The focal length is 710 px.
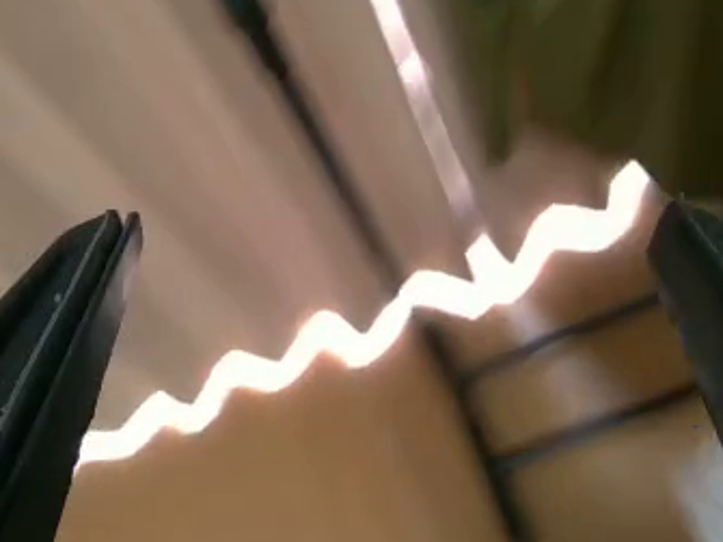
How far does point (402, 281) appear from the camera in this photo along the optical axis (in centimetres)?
109.2

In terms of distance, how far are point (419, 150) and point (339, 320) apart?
33.7cm

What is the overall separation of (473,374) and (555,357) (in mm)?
130

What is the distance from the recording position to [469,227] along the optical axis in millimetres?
1044

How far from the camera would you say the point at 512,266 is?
3.717ft

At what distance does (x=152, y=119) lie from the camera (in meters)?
0.751

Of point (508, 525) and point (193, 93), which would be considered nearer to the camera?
point (193, 93)

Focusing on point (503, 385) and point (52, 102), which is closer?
point (52, 102)

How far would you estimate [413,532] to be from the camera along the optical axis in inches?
40.87

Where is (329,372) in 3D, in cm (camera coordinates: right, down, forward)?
(-5.4, 17.1, 119.5)

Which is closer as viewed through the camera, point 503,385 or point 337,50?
point 337,50

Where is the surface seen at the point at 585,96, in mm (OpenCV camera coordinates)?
(193, -151, 605)

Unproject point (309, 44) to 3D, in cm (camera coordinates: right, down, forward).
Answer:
(-5.5, -24.2, 74.0)

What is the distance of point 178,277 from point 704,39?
2.219 feet

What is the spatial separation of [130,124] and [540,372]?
70.8 cm

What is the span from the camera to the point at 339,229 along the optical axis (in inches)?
37.94

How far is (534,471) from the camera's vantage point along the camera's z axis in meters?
1.025

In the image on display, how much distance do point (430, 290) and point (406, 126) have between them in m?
0.334

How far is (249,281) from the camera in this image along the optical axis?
98.4cm

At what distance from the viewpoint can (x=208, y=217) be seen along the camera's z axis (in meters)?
0.877

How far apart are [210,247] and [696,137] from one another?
0.585 meters
